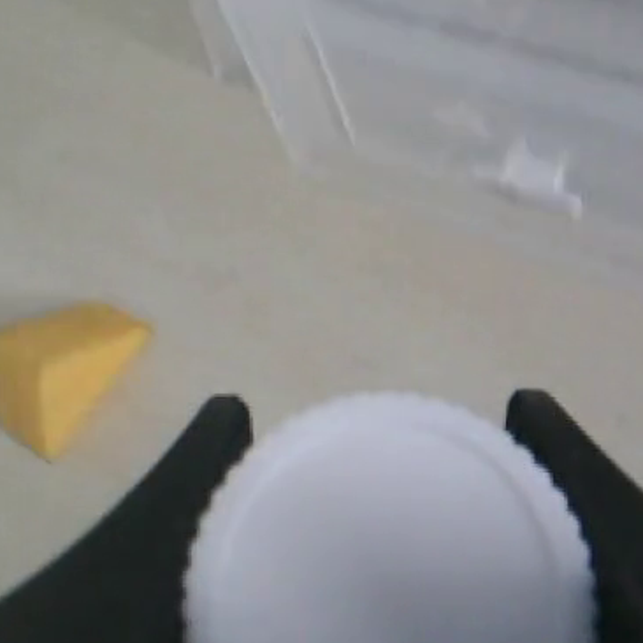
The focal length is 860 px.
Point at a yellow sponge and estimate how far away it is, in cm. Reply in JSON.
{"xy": [64, 368], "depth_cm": 36.9}
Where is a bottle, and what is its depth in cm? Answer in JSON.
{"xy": [390, 541], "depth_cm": 7.9}
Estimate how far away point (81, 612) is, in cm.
6.8
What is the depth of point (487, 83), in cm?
41.7
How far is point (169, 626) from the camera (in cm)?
6.7
